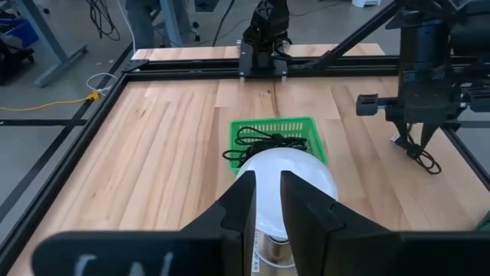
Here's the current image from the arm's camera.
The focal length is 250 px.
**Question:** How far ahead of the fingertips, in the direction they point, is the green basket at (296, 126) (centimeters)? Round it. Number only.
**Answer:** 35

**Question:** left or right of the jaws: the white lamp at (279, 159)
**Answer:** right

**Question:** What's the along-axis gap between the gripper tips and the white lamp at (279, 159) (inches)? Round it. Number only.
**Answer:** 5

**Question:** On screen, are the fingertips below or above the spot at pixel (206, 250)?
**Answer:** above

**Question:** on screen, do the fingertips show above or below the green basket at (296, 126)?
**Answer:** below

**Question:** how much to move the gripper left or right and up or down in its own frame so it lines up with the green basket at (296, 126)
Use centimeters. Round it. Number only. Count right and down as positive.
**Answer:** +8, +8

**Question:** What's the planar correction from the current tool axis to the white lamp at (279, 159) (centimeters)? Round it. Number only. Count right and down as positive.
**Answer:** +2, +5

